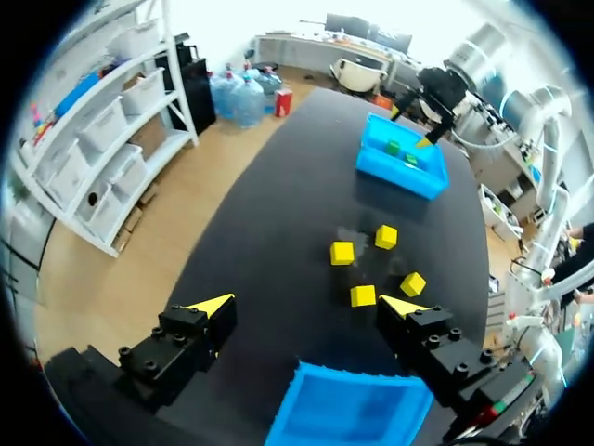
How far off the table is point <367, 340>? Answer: approximately 0cm
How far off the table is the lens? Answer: approximately 31cm
